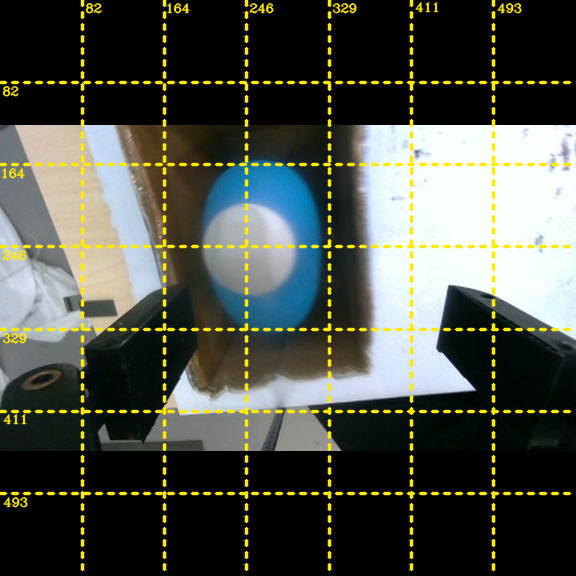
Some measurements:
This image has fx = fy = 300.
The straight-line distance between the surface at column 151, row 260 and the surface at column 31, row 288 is 102.5 centimeters.
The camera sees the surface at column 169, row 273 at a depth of 14.4 centimeters.
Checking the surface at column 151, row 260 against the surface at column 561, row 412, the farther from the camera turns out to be the surface at column 151, row 260.
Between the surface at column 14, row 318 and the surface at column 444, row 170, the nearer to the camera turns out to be the surface at column 444, row 170.
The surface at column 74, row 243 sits 33.2 centimeters from the camera.
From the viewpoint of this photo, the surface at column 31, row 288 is 101.7 centimeters away.
